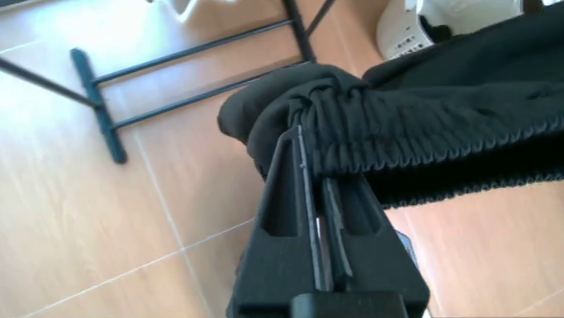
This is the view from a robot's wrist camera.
Depth reading at pixel (x=6, y=300)? Use m.
=> I'd say 1.09 m.
please estimate depth for pixel (x=26, y=123)
Use m.
=> I'd estimate 1.10 m.
Pixel (x=363, y=1) vs pixel (x=61, y=114): how much deeper into the scene is the first? Use m.
=> Estimated 0.17 m.
How far away from the viewer does pixel (x=230, y=269) sit? Use m.
=> Close to 1.21 m.
Along the viewing direction, how far away is pixel (x=448, y=264)? Use m.
=> It's roughly 1.33 m from the lens.
Pixel (x=363, y=1) is how far from pixel (x=230, y=269)? Use m.
=> Close to 1.16 m.
Estimate the true distance between pixel (x=6, y=300) and pixel (x=26, y=123). Use m.
=> approx 0.58 m
